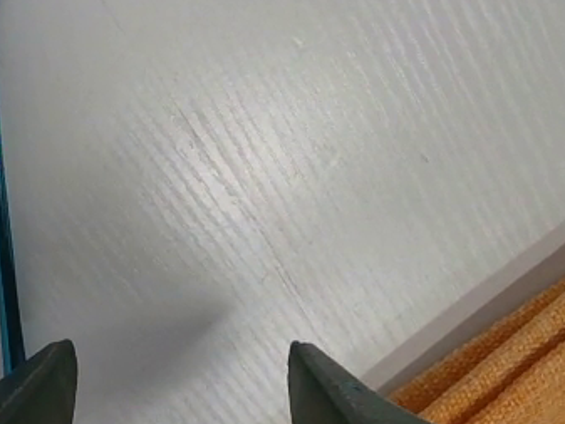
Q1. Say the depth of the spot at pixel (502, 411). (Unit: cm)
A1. 17.9 centimeters

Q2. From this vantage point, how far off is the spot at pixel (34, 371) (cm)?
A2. 11.5 centimeters

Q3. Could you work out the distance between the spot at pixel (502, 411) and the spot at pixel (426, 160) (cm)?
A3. 7.0 centimeters

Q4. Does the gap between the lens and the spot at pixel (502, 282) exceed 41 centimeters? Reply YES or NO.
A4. NO

